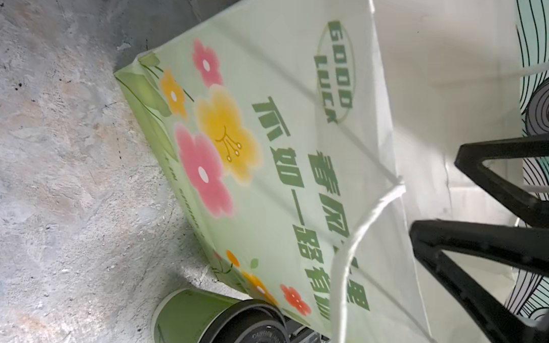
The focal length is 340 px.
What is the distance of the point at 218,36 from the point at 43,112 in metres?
0.178

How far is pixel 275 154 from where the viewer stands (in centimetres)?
17.3

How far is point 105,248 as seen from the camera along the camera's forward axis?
0.996ft

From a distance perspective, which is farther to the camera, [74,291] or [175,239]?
[175,239]

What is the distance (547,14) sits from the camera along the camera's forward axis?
54.7 centimetres

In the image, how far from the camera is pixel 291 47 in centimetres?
13.7

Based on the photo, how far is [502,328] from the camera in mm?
128

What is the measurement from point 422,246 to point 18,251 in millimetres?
277

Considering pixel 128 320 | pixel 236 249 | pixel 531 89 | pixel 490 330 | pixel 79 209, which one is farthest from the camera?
pixel 531 89

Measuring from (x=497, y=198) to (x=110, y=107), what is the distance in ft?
0.990

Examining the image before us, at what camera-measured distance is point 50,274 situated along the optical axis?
28.0 centimetres

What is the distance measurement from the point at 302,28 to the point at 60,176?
0.777 feet

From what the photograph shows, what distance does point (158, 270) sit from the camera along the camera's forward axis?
1.085ft

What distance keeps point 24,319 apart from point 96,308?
0.046m

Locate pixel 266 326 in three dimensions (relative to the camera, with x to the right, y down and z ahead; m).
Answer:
(-0.005, 0.117, 0.266)

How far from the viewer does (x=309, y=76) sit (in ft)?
0.440

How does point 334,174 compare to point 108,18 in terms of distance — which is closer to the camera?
point 334,174

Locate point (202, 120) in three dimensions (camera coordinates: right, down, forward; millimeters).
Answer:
(-41, -27, 218)

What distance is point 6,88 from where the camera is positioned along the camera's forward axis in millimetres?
268

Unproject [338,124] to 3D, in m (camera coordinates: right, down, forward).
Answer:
(0.025, -0.016, 0.129)

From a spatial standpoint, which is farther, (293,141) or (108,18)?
(108,18)

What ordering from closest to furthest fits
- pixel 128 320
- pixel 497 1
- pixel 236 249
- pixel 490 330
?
1. pixel 490 330
2. pixel 497 1
3. pixel 236 249
4. pixel 128 320

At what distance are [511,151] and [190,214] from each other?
26.2cm
